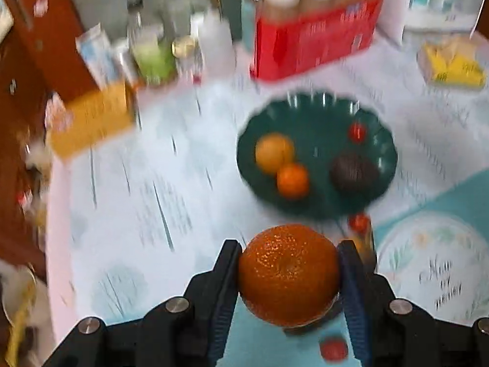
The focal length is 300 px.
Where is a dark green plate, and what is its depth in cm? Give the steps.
Position in the image: (377, 145)
Endpoints: (237, 142), (396, 167)
Apparent size = sqrt((396 - 237)**2 + (167 - 142)**2) = 161 px
Actual size ~ 24.0 cm
Depth = focal length * actual size / apparent size = 300 * 24.0 / 161 = 44.7 cm
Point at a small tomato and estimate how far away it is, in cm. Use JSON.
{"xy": [357, 132], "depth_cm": 45.7}
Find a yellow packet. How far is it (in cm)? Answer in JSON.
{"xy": [455, 67], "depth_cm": 50.6}
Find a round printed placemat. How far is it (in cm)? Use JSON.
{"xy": [438, 273], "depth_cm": 35.4}
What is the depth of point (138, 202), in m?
0.425
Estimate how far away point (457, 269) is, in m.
0.354
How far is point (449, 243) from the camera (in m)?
0.376
